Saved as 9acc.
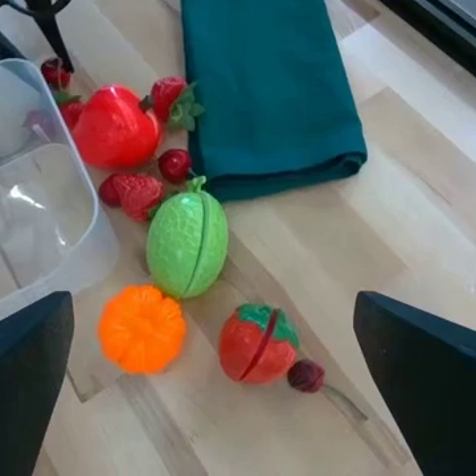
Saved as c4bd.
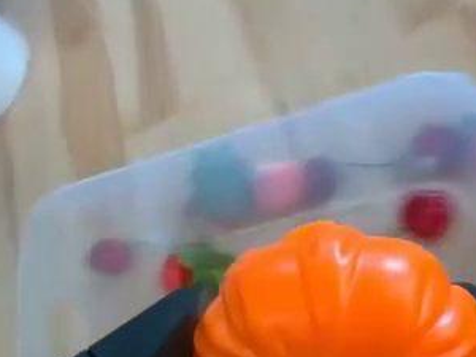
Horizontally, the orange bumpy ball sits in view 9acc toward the left.
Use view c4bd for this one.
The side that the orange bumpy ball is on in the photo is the right.
